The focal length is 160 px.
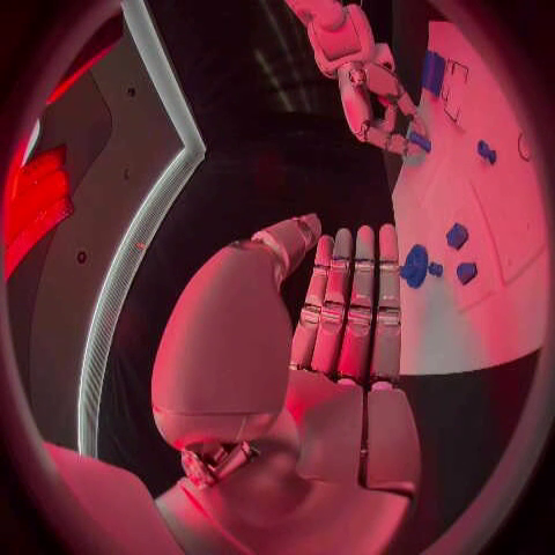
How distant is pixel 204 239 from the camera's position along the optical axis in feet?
3.432

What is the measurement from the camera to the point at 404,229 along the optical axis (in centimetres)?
26.9

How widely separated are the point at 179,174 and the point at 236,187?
0.928 metres

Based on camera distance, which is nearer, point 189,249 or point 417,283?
point 417,283

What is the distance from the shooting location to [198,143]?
56.56 inches

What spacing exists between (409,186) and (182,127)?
7.023ft

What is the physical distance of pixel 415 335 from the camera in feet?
0.608

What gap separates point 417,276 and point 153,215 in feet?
6.356

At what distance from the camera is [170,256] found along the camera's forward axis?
1.122 m

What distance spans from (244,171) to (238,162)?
163mm

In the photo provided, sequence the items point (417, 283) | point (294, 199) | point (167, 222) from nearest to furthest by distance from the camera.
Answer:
1. point (417, 283)
2. point (294, 199)
3. point (167, 222)

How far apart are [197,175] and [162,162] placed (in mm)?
455

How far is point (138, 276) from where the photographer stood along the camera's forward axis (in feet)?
3.961

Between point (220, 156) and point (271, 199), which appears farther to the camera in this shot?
point (220, 156)

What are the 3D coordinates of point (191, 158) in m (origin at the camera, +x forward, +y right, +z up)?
(1.469, -1.033, 1.127)

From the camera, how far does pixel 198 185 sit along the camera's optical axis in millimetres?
1319

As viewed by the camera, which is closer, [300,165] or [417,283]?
[417,283]

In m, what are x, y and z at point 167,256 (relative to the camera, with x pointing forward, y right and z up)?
(1.139, -0.963, 0.152)

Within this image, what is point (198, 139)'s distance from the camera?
4.615ft

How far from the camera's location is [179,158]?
4.509 feet

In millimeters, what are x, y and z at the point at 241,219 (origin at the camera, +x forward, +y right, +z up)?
(991, -251, 314)

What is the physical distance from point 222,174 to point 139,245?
1.015 m

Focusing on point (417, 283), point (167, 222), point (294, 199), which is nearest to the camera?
point (417, 283)
